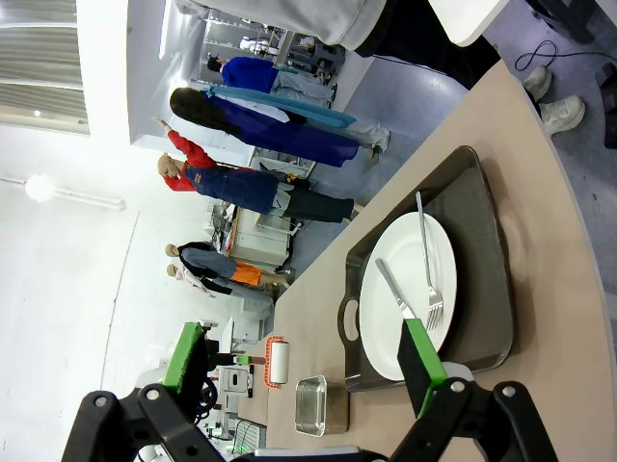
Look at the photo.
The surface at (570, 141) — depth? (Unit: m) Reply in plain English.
Close to 0.99 meters.
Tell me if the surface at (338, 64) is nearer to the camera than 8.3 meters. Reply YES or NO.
YES
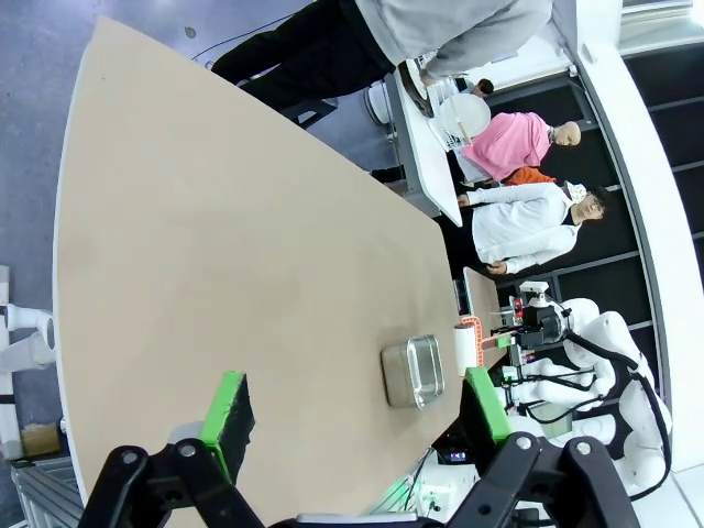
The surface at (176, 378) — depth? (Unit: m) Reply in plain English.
Close to 0.31 meters.
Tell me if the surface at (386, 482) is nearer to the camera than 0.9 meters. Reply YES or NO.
YES
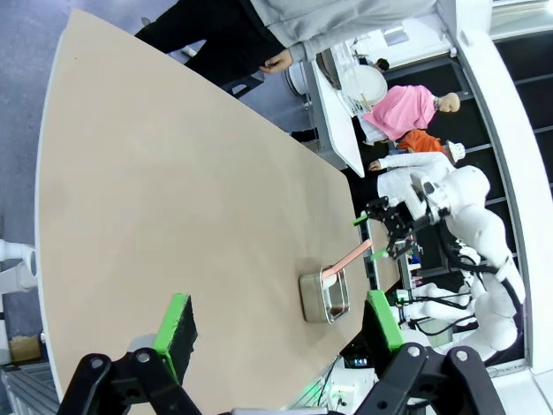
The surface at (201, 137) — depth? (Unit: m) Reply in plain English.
Close to 0.49 meters.
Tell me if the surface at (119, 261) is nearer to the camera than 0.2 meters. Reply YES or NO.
NO
